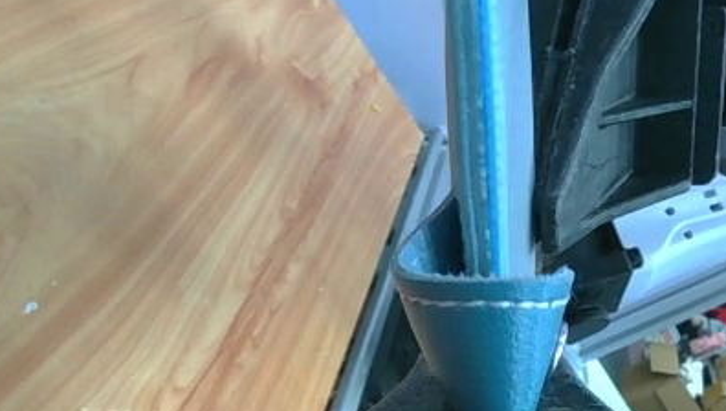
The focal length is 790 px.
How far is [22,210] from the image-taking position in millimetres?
316

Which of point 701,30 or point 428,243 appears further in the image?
point 701,30

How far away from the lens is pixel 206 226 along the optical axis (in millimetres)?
403

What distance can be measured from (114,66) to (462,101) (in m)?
0.34

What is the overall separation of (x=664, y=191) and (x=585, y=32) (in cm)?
5.4

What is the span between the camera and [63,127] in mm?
355

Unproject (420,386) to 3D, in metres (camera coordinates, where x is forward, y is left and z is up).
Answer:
(0.103, -0.008, -0.024)

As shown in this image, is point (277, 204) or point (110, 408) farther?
point (277, 204)

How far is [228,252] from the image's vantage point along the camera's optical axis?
1.340 ft

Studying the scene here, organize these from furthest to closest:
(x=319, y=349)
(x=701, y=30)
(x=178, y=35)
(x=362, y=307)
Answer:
(x=362, y=307) > (x=178, y=35) > (x=319, y=349) > (x=701, y=30)

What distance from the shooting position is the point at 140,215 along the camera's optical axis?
368 millimetres

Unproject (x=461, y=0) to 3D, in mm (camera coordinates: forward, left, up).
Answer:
(92, -12, 24)

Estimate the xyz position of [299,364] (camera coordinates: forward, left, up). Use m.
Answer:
(0.413, 0.031, -0.081)

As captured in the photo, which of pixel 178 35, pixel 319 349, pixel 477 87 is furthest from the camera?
pixel 178 35

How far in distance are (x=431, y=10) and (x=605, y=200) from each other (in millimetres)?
587

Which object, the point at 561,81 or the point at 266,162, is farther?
the point at 266,162

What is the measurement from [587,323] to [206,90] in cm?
26.4

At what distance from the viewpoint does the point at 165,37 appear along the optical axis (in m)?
0.46

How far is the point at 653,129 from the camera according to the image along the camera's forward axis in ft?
0.69

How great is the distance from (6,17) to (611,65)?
0.909ft

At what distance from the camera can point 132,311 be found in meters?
0.34

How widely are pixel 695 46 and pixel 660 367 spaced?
4407mm

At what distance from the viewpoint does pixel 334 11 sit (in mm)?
700
